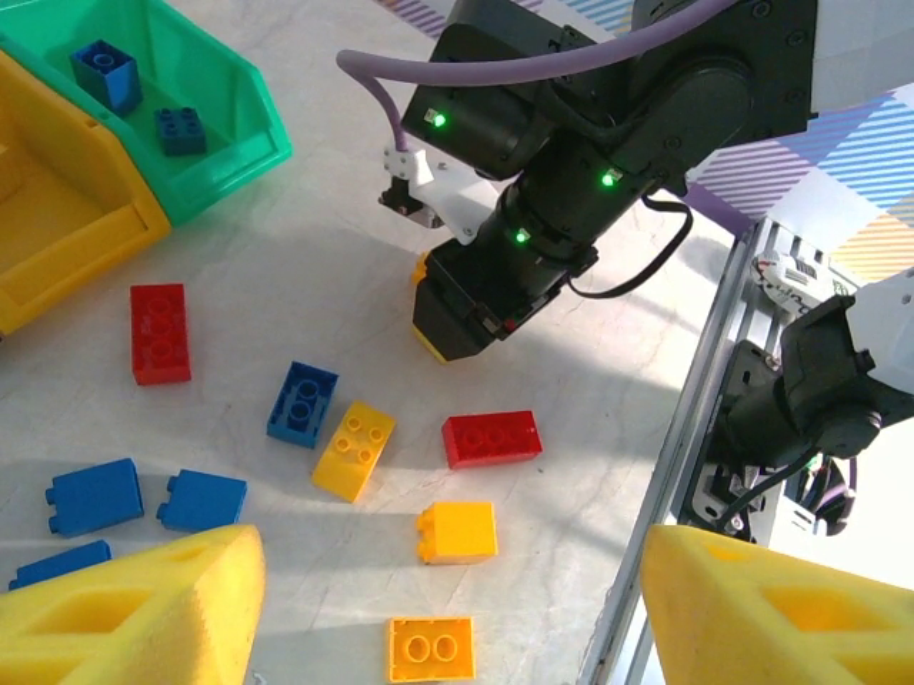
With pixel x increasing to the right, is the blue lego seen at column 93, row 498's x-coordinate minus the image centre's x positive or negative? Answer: negative
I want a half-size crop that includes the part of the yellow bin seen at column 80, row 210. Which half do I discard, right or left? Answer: right
